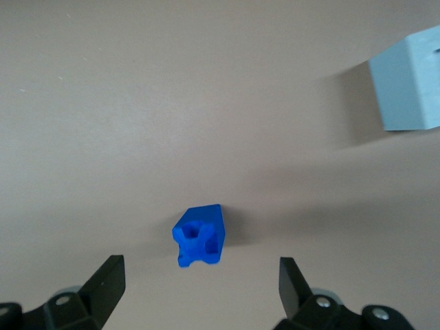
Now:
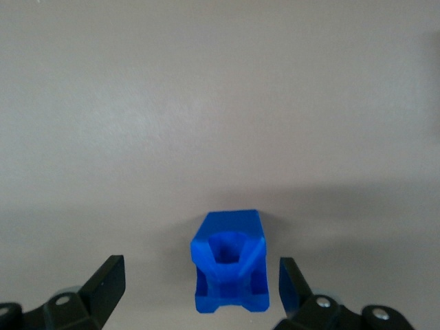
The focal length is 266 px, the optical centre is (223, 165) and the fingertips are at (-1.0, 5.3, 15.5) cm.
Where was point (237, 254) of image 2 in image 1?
[199, 233]
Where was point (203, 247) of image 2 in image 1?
[178, 231]
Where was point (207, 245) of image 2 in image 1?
[180, 229]
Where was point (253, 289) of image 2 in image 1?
[208, 250]
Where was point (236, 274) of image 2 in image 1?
[197, 244]
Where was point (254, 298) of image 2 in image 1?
[210, 256]
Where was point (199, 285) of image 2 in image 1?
[178, 252]
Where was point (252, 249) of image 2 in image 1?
[206, 229]
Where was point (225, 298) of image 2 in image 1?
[191, 257]
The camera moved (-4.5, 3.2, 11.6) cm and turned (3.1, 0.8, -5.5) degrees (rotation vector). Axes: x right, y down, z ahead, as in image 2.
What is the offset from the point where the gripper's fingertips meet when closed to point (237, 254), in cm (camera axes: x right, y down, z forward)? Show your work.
Match in image 1: (199, 233)
Lens distortion: small
With the camera's turn undone = (199, 233) rotated by (-3.1, -0.8, 5.5) degrees = (188, 246)
Parallax in x = 188 - 237 = -49 px
Pixels from centre = 188 - 223 = -35 px
Depth = (focal length × move right - pixels from centre × move ahead) / parallax = (266 × (-4.5) - (-35) × 11.6) / (-49) = (-1197 - (-406)) / (-49) = -791 / (-49) = 16.1 cm
Right of the camera = (x - centre x) × depth / focal length = (237 - 223) × 16.1 / 266 = 0.8 cm
Down from the camera = (y - centre y) × depth / focal length = (254 - 165) × 16.1 / 266 = 5.4 cm
Offset = (right, down, depth) - fingertips = (0.8, 5.4, 16.1) - (-1.0, 5.3, 15.5) = (1.8, 0.1, 0.6) cm
Is that point where the fingertips would close? maybe
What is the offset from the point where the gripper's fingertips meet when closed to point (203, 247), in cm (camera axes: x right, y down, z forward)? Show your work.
Match in image 1: (178, 231)
Lens distortion: small
With the camera's turn undone = (178, 231) rotated by (-3.1, -0.8, 5.5) degrees = (167, 242)
Parallax in x = 167 - 203 = -36 px
Pixels from centre = 167 - 223 = -56 px
Depth = (focal length × move right - pixels from centre × move ahead) / parallax = (266 × (-4.5) - (-56) × 11.6) / (-36) = (-1197 - (-649.6)) / (-36) = -547.4 / (-36) = 15.2 cm
Right of the camera = (x - centre x) × depth / focal length = (203 - 223) × 15.2 / 266 = -1.1 cm
Down from the camera = (y - centre y) × depth / focal length = (247 - 165) × 15.2 / 266 = 4.7 cm
Offset = (right, down, depth) - fingertips = (-1.1, 4.7, 15.2) - (-1.0, 5.3, 15.5) = (-0.1, -0.6, -0.3) cm
Is that point where the fingertips would close? yes
